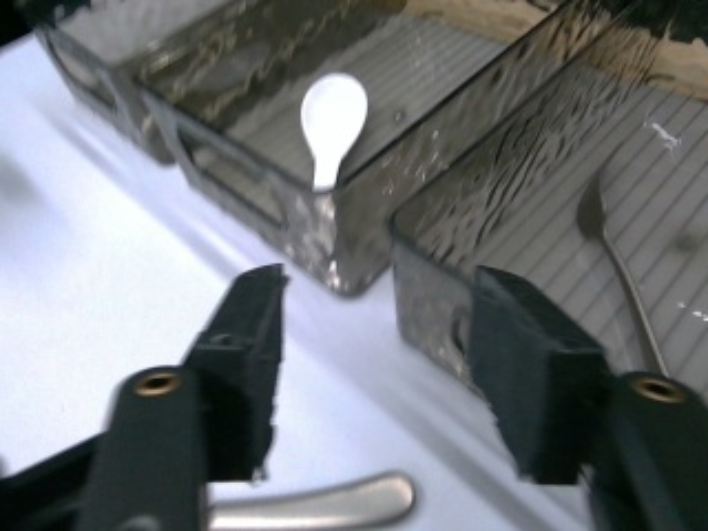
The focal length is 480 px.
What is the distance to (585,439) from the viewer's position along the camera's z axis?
0.07 metres

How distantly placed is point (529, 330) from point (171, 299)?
219 mm

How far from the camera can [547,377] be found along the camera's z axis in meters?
0.07

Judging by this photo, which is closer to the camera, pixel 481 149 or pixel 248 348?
pixel 248 348

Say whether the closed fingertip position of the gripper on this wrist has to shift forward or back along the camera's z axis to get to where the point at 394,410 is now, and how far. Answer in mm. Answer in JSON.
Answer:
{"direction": "forward", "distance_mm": 93}

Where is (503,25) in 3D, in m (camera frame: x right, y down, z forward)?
(0.109, -0.177, 0.358)

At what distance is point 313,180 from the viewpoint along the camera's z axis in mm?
294

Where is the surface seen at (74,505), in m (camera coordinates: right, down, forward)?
(-0.036, 0.031, 0.059)

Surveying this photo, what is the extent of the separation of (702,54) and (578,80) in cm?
11.9

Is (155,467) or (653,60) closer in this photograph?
(155,467)

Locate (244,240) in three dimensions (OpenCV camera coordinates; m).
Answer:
(-0.064, -0.015, 0.275)

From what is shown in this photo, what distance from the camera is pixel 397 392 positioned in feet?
0.69

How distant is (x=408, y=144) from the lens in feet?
0.65

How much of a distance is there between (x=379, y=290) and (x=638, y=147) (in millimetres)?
173

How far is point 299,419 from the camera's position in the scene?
208 mm

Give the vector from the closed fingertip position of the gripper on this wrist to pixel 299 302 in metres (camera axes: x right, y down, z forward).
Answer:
(-0.031, 0.012, 0.132)

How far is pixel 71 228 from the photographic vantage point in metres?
0.30

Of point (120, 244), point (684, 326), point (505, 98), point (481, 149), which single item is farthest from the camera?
point (120, 244)

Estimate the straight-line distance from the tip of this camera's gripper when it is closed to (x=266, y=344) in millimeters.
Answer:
41

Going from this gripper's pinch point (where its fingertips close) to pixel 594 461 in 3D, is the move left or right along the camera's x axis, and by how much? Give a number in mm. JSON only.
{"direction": "right", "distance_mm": 32}

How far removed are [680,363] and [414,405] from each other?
0.11 metres

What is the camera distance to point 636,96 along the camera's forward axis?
1.013 feet

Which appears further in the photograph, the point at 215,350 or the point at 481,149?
the point at 481,149

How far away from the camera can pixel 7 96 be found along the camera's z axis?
1.353 ft

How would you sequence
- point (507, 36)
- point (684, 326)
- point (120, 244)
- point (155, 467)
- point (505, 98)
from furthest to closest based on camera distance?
point (507, 36) > point (120, 244) > point (505, 98) > point (684, 326) > point (155, 467)

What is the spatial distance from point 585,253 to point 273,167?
15.7 centimetres

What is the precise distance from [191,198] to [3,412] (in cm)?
15.5
